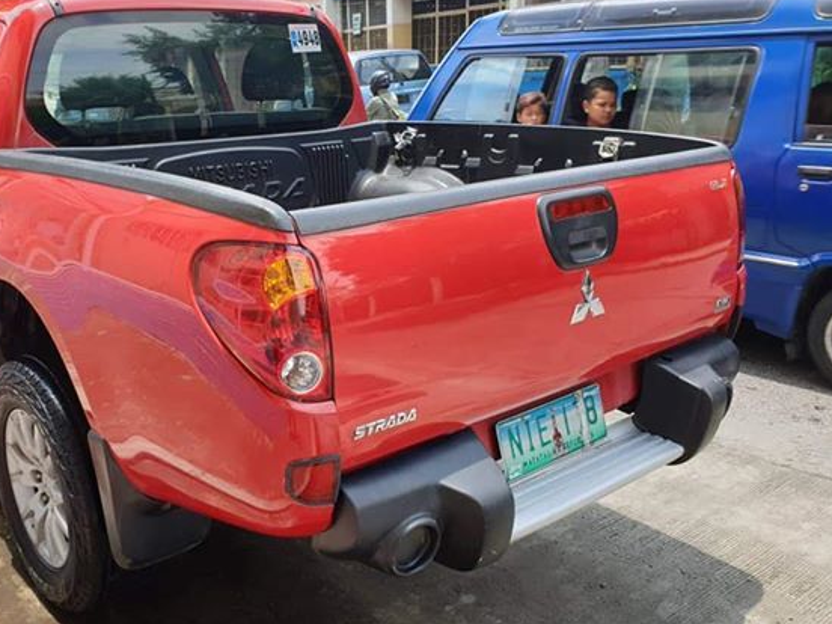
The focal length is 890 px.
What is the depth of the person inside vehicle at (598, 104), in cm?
544.1
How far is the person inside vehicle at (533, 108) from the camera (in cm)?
561.7
